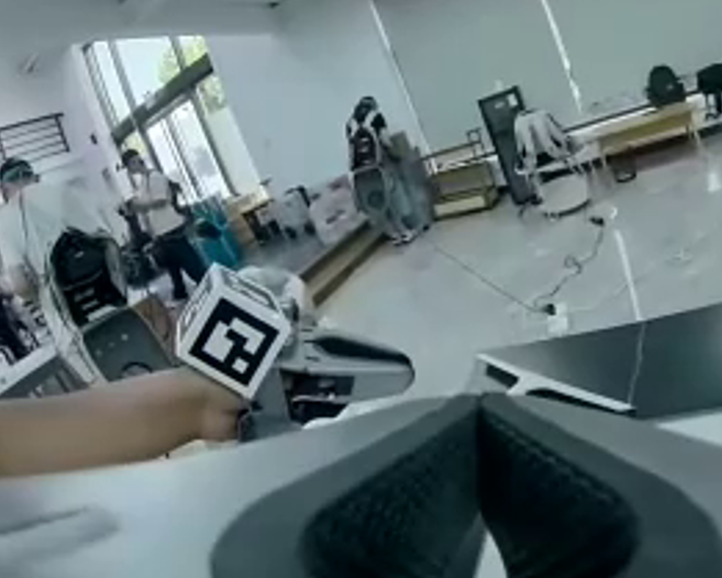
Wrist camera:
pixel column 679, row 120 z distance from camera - 2.582 m
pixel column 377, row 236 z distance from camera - 4.738 m
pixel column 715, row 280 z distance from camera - 1.516 m
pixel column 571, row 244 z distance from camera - 2.592 m
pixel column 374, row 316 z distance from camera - 3.087 m
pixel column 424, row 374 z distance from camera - 2.162 m
